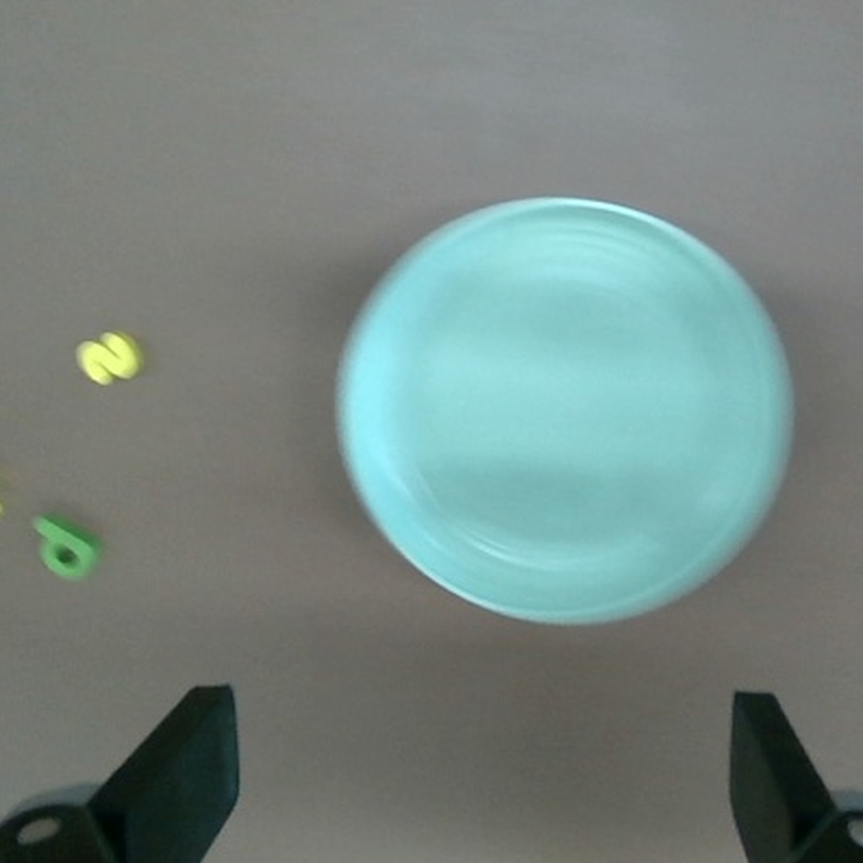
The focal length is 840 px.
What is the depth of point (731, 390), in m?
0.394
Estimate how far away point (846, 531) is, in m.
0.416
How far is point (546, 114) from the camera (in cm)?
37.1
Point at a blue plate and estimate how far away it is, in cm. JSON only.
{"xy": [566, 401], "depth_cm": 40.1}
